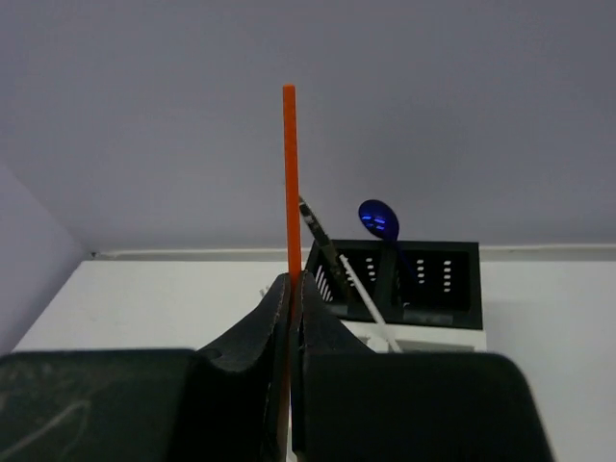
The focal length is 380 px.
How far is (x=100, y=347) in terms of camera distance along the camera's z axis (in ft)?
1.983

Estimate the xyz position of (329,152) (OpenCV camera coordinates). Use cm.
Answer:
(2.7, -11.2, 52.4)

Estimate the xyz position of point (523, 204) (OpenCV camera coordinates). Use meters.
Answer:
(0.289, -0.040, 0.512)

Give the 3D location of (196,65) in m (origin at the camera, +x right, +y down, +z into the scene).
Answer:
(-0.140, -0.208, 0.468)

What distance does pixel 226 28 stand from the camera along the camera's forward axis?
42.8 cm

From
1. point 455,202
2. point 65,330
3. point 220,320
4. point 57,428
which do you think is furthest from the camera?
point 65,330

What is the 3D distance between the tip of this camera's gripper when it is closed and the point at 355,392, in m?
0.118

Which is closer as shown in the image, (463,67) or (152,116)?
(463,67)

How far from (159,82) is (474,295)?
45.6 cm

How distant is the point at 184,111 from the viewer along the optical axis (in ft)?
1.707

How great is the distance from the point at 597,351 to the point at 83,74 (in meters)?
0.718

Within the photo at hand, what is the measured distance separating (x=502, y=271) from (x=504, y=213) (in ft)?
0.269

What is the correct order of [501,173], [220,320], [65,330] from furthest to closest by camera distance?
[65,330] > [220,320] > [501,173]

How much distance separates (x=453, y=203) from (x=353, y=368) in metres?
0.544

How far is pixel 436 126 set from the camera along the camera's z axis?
1.523 feet

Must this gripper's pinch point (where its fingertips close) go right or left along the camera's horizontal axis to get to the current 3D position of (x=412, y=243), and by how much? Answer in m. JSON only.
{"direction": "right", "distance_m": 0.119}

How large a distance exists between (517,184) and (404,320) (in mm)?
270

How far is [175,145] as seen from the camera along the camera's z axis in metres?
0.569

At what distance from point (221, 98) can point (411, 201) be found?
0.298 m

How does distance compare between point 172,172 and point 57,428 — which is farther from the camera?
point 172,172

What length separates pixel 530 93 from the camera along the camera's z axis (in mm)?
414

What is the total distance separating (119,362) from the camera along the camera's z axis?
0.034m

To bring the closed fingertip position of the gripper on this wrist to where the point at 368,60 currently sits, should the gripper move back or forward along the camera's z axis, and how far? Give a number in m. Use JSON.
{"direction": "forward", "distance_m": 0.277}

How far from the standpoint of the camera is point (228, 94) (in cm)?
49.1

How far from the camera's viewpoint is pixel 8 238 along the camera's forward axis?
2.175 ft

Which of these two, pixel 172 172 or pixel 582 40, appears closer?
pixel 582 40

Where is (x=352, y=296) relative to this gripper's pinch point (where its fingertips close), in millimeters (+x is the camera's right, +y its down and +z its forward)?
(53, 51, 275)
